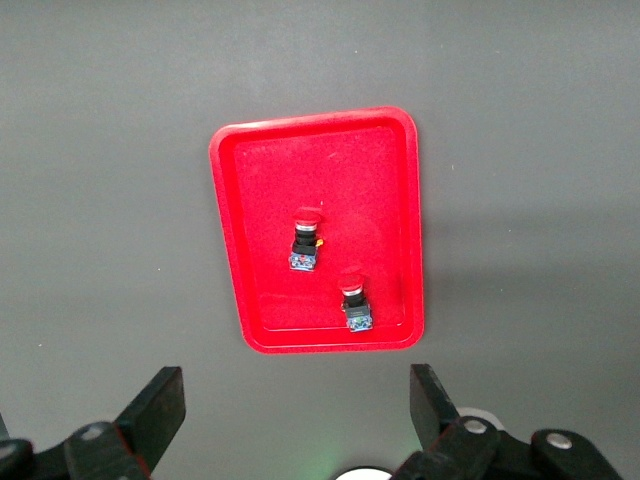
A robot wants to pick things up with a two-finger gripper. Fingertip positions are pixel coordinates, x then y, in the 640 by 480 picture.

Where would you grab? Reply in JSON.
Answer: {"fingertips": [[288, 238], [327, 246]]}

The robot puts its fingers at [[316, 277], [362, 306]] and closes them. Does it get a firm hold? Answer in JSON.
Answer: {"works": false, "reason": "finger_hits_object"}

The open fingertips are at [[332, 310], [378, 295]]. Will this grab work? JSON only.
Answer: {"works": true}

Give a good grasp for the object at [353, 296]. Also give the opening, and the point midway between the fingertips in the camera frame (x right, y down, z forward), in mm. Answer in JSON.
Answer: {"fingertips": [[335, 307], [375, 299]], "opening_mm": 59, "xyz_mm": [46, 86, 562]}

